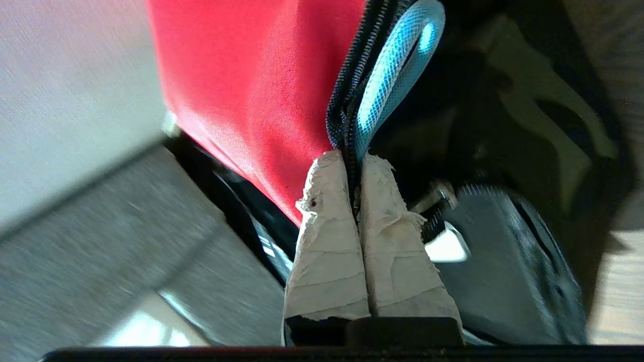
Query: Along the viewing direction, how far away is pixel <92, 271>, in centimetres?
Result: I'd say 65.0 centimetres.
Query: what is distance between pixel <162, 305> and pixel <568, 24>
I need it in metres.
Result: Somewhere around 0.818 metres.
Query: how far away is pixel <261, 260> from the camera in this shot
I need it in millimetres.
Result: 857 millimetres, roughly.
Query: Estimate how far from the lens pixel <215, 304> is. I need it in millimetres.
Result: Somewhere near 779 millimetres.
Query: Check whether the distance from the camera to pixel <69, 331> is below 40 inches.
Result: yep
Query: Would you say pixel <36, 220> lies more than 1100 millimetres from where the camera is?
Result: nope
